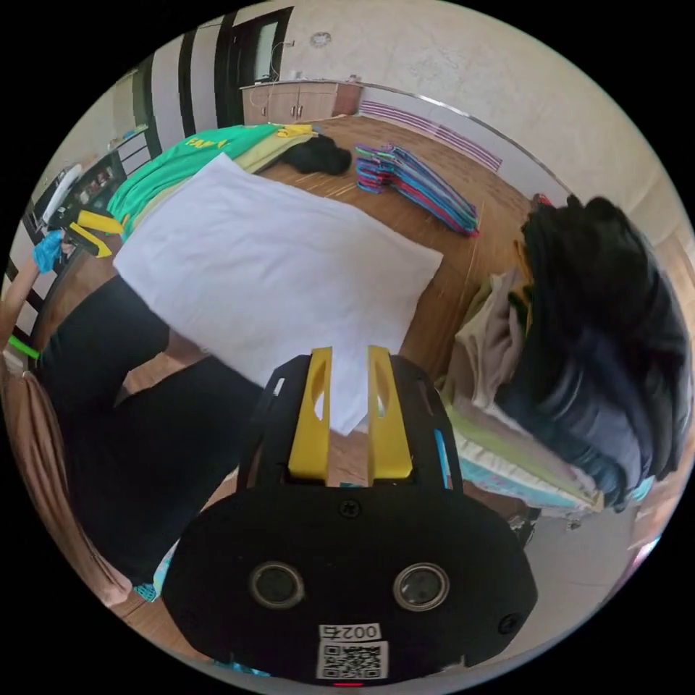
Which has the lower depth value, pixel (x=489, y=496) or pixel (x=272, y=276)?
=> pixel (x=272, y=276)
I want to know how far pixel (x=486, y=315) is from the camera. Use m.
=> 0.288
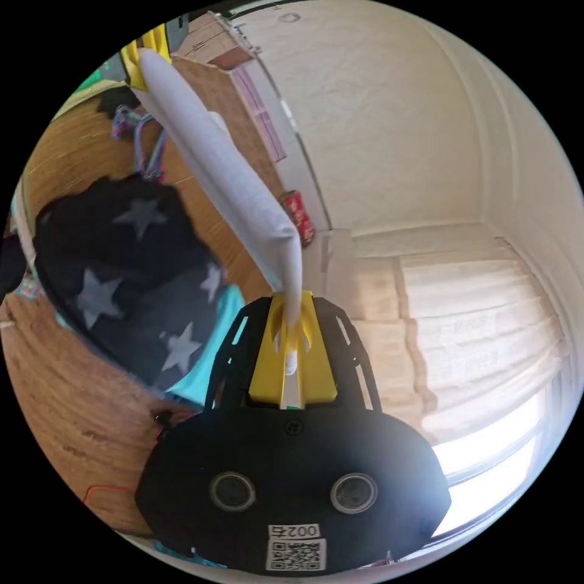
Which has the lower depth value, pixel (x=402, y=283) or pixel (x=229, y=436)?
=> pixel (x=229, y=436)
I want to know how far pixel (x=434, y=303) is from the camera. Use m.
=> 1.041
